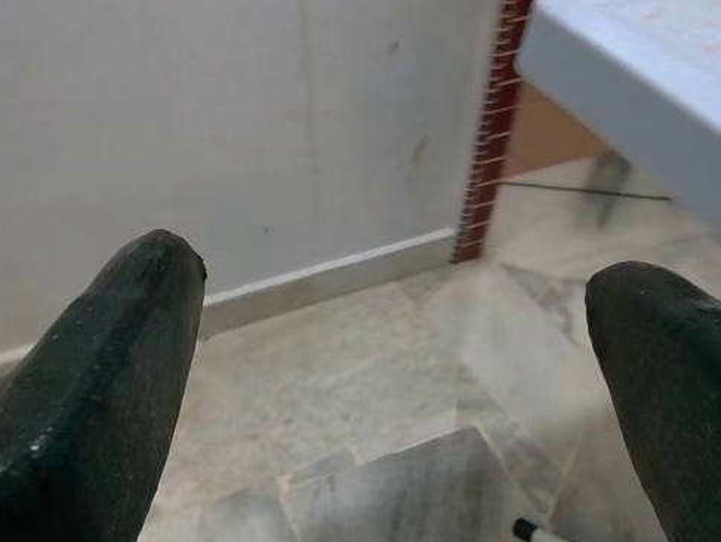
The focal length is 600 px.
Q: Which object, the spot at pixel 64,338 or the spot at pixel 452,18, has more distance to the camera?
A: the spot at pixel 452,18
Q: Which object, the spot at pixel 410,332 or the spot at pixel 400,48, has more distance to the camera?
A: the spot at pixel 410,332
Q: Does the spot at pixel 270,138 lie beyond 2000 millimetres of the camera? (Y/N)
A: N
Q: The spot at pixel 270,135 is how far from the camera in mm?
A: about 870 millimetres
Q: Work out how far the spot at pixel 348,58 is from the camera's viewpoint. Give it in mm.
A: about 841 millimetres
